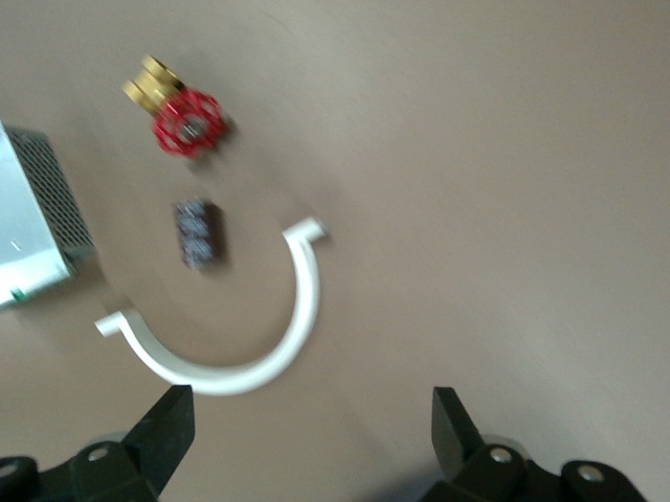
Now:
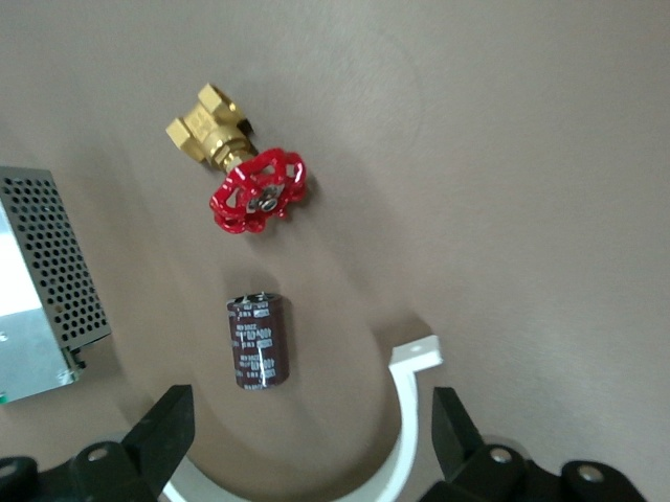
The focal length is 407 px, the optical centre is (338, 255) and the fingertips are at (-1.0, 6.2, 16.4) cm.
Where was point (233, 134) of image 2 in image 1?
[171, 90]
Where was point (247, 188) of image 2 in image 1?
[176, 118]
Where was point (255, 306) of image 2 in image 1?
[194, 207]
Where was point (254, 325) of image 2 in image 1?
[194, 220]
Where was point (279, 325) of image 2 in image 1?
[213, 223]
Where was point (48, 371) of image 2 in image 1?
[52, 270]
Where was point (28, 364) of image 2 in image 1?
[38, 266]
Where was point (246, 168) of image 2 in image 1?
[173, 103]
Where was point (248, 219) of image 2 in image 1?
[182, 144]
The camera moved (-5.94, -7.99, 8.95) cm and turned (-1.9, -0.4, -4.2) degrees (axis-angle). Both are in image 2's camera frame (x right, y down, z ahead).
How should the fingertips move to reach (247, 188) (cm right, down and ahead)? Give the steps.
In image 1: (176, 118)
Lens distortion: small
With the camera's turn undone = (176, 118) rotated by (1.9, 0.4, 4.2) degrees = (188, 92)
Shift in y = 92 - 188 = -96 px
Pixels from centre = 92 - 255 = -163 px
Depth = (focal length × move down - pixels from centre × move ahead) / shift = (407 × (-7.99) - (-163) × 8.95) / (-96) = (-3251.93 - (-1458.85)) / (-96) = -1793.08 / (-96) = 18.7 cm
Right of the camera = (x - centre x) × depth / focal length = (247 - 338) × 18.7 / 407 = -4.2 cm
Down from the camera = (y - centre y) × depth / focal length = (188 - 255) × 18.7 / 407 = -3.1 cm
From the fingertips = (right, down, depth) - fingertips = (-4.2, -3.1, 18.7) - (-1.0, 6.2, 16.4) = (-3.2, -9.3, 2.3) cm
Would the fingertips close on that exact spot? no
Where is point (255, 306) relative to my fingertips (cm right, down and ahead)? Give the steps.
In image 1: (194, 207)
Lens distortion: small
With the camera's turn undone = (194, 207) rotated by (1.9, 0.4, 4.2) degrees = (201, 183)
Shift in y = 183 - 306 = -123 px
Pixels from centre = 183 - 255 = -72 px
Depth = (focal length × move down - pixels from centre × move ahead) / shift = (407 × (-7.99) - (-72) × 8.95) / (-123) = (-3251.93 - (-644.4)) / (-123) = -2607.53 / (-123) = 21.2 cm
Right of the camera = (x - centre x) × depth / focal length = (255 - 338) × 21.2 / 407 = -4.3 cm
Down from the camera = (y - centre y) × depth / focal length = (306 - 255) × 21.2 / 407 = 2.7 cm
From the fingertips = (right, down, depth) - fingertips = (-4.3, 2.7, 21.2) - (-1.0, 6.2, 16.4) = (-3.3, -3.5, 4.8) cm
Would the fingertips close on that exact spot? no
